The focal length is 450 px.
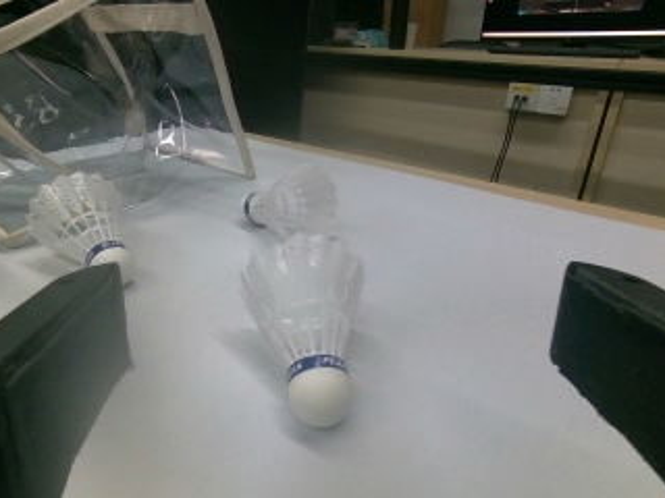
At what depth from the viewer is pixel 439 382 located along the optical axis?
21.2 centimetres

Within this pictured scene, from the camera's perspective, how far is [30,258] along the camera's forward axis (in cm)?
29.8

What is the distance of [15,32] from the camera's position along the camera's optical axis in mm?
245

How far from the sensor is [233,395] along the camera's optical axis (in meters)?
0.195

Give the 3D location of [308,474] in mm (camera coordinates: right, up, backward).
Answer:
(-9, -82, -163)

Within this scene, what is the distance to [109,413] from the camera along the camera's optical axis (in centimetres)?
18.1

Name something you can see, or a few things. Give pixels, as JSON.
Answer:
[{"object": "blue band", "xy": [318, 362]}]

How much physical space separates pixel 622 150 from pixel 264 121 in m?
1.046

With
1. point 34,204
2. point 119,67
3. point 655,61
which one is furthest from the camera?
point 655,61

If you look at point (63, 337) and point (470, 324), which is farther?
point (470, 324)

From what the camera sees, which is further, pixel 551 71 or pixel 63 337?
pixel 551 71

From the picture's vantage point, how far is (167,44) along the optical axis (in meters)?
0.374

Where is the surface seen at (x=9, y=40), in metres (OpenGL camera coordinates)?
(-0.184, 0.119, -0.242)

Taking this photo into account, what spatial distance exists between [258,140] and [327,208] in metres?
0.389

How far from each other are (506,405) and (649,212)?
4.804ft

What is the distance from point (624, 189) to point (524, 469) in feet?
4.865

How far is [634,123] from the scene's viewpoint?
132.9 cm

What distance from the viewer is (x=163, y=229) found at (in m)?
0.354
